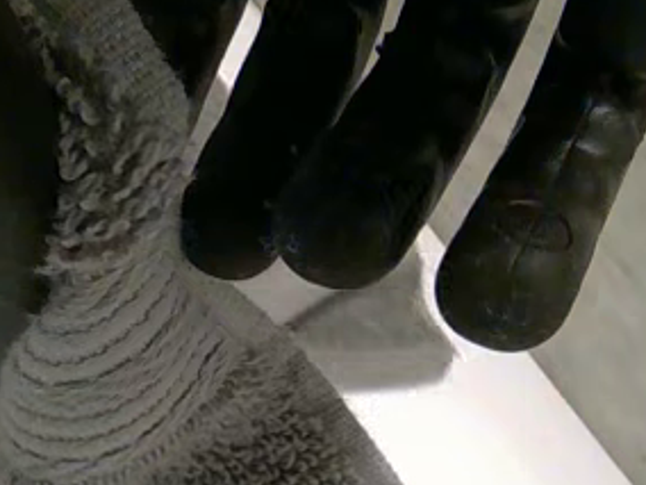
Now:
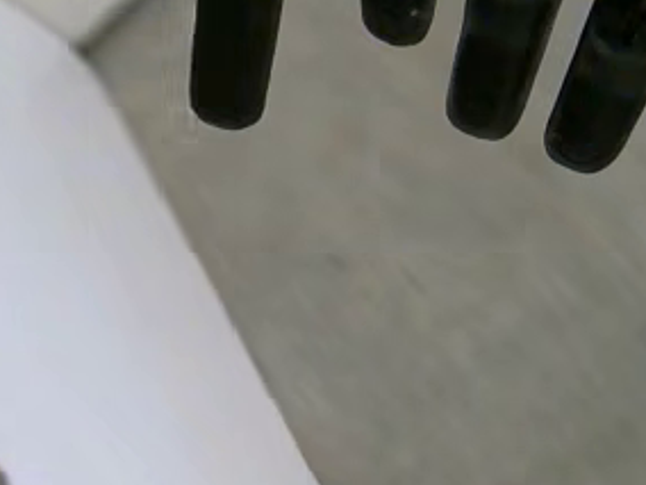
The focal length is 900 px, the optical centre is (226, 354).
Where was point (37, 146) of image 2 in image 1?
out of view
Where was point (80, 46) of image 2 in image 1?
out of view
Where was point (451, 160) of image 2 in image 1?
out of view
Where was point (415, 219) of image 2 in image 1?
out of view
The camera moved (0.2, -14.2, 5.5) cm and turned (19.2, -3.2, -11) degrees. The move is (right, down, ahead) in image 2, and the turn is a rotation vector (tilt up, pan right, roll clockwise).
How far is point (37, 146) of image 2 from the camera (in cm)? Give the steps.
Same point in image 1: out of view, so can't triangulate
Depth by eye: about 62.8 cm
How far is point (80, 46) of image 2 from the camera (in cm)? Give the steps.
Same point in image 1: out of view, so can't triangulate
Depth by eye: about 88.0 cm
